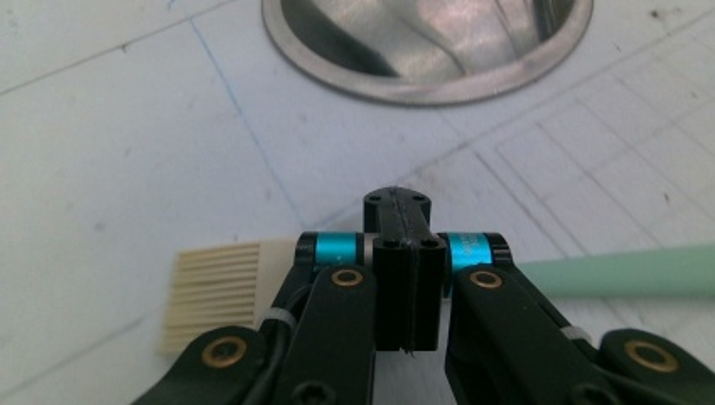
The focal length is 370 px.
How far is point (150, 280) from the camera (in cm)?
11.7
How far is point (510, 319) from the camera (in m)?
0.060
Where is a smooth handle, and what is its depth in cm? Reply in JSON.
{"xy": [623, 272], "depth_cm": 10.7}
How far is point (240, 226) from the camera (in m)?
0.123
